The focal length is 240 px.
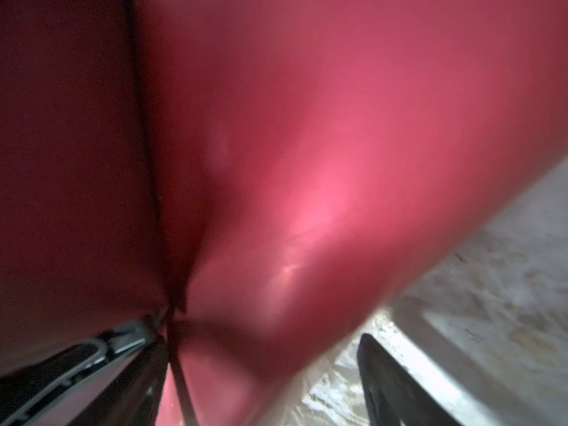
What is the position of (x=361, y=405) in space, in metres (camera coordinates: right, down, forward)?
(0.038, 0.089, 0.122)

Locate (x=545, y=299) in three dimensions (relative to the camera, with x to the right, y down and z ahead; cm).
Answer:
(8.1, 2.5, 8.2)

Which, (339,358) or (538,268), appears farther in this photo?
(339,358)

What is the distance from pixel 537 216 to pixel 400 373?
0.205ft

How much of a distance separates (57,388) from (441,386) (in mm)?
136

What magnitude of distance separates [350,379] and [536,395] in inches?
2.64

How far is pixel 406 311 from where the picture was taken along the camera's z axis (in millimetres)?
107

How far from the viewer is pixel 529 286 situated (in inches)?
3.29

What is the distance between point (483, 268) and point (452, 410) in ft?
0.178

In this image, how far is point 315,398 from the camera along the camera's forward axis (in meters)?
0.140

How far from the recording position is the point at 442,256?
0.314 feet

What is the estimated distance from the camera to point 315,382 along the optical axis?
0.139m

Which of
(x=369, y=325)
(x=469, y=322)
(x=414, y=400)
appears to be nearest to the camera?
(x=414, y=400)

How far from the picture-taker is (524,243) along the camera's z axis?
84 millimetres

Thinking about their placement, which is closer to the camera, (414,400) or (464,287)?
(414,400)

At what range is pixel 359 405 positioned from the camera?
0.123 m

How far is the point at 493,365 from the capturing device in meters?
0.090
